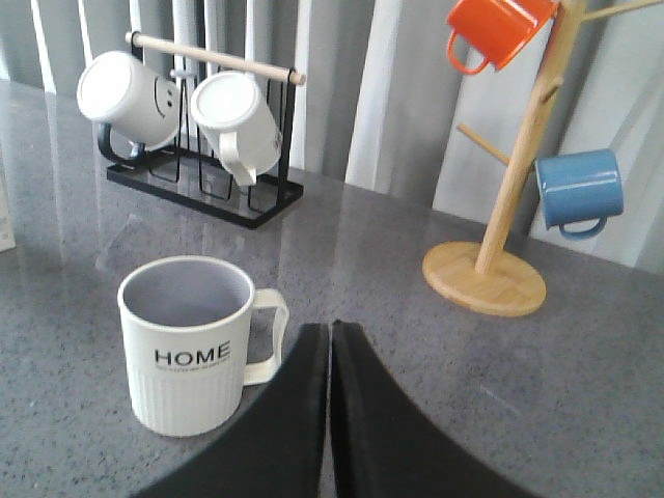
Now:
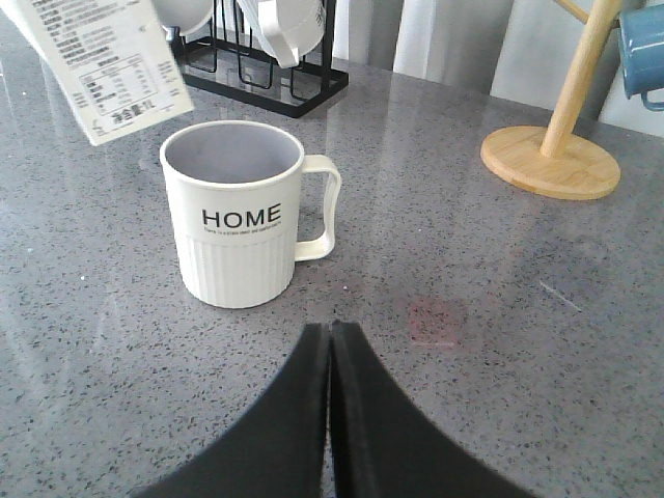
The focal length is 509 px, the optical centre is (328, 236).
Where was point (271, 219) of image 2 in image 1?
[220, 355]
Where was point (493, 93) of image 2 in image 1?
[435, 207]
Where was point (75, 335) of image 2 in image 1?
[21, 468]
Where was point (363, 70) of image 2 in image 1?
[317, 180]
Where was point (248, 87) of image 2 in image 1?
[208, 198]
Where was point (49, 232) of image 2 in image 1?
[1, 354]
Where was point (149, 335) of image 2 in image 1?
[96, 467]
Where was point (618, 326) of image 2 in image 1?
[542, 449]
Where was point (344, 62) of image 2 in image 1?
[300, 172]
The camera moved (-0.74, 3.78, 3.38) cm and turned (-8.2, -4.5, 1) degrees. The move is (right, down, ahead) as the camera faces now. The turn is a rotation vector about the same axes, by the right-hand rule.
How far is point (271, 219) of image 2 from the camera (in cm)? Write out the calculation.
Match in image 1: (220, 355)
Lens distortion: small
Corrected for the turn = (220, 355) rotated by (8.2, 4.5, -1) degrees = (265, 281)
Shift in y = 281 - 219 = 62 px
Pixels from centre = 281 - 236 = 45 px
Depth = (focal length * move down - pixels from centre * move ahead) / shift = (509 * 3.78 - 45 * 3.38) / 62 = (1924.02 - 152.1) / 62 = 1771.92 / 62 = 28.6 cm
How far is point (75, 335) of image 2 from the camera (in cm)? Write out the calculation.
Match in image 1: (21, 468)
Lens distortion: small
Corrected for the turn = (21, 468) rotated by (8.2, 4.5, -1) degrees = (90, 382)
Shift in y = 382 - 335 = 47 px
Pixels from centre = 382 - 236 = 146 px
Depth = (focal length * move down - pixels from centre * move ahead) / shift = (509 * 3.78 - 146 * 3.38) / 47 = (1924.02 - 493.48) / 47 = 1430.54 / 47 = 30.4 cm
